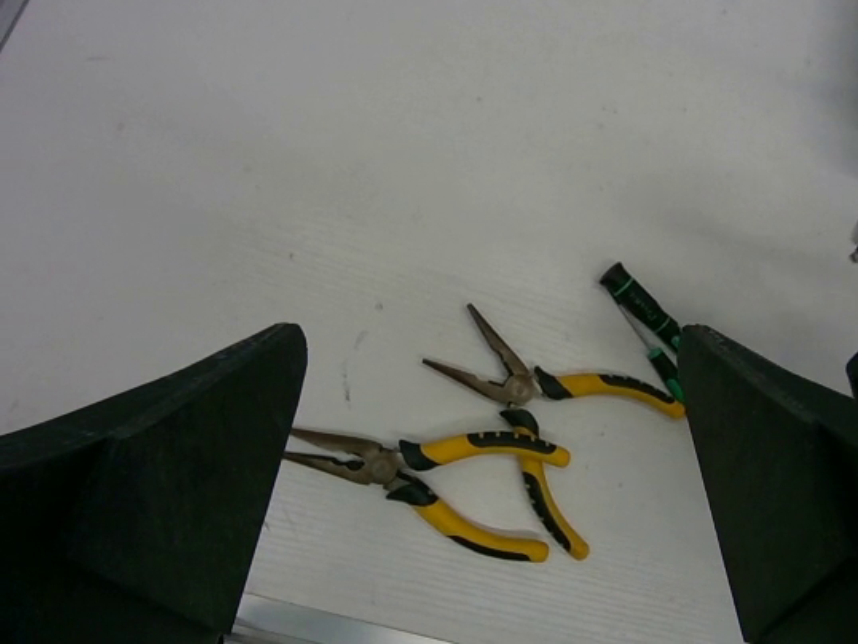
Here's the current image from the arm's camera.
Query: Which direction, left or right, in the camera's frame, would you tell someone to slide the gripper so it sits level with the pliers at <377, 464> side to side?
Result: left
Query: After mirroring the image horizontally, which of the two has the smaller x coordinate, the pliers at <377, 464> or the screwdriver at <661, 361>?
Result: the screwdriver
